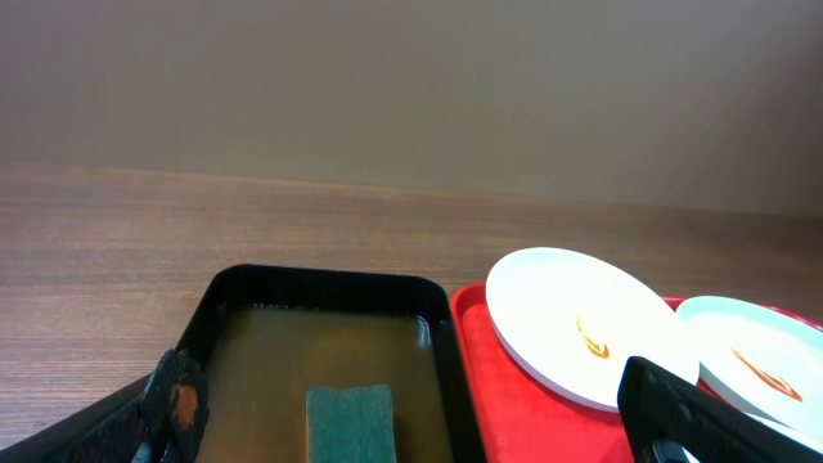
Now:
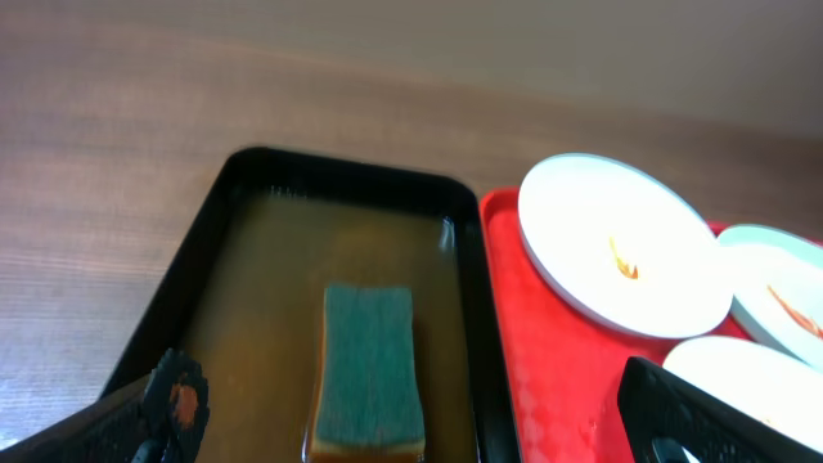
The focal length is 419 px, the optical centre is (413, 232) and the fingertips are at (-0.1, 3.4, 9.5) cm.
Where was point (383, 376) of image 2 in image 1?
out of view
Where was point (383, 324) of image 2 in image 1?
[364, 422]
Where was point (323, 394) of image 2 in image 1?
out of view
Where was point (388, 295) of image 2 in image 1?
[368, 392]
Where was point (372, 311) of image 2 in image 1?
[353, 410]
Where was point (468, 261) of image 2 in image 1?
[443, 355]
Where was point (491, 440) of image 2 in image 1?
out of view
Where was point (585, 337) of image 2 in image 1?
[566, 419]
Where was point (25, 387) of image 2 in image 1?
out of view
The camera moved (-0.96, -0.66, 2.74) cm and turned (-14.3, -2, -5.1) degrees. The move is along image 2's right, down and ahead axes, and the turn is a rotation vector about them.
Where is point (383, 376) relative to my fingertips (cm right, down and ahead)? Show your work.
Same point in image 1: out of view, so can't triangulate
Depth by eye ≈ 21.4 cm
Right of the camera = (x - centre x) · depth / focal length = (383 - 413) · 21.4 / 419 = -1.5 cm
Down from the camera = (y - centre y) · depth / focal length = (376 - 232) · 21.4 / 419 = 7.4 cm
Offset = (right, down, depth) - fingertips = (-1.5, 7.4, 21.4) - (-0.1, 3.4, 9.5) = (-1.4, 4.0, 11.9) cm
Between the fingers? no
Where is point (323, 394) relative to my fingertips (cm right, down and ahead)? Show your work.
Same point in image 1: out of view, so can't triangulate
Depth by eye ≈ 20.1 cm
Right of the camera = (x - centre x) · depth / focal length = (323 - 413) · 20.1 / 419 = -4.3 cm
Down from the camera = (y - centre y) · depth / focal length = (394 - 232) · 20.1 / 419 = 7.8 cm
Offset = (right, down, depth) - fingertips = (-4.3, 7.8, 20.1) - (-0.1, 3.4, 9.5) = (-4.2, 4.4, 10.6) cm
Between the fingers? no
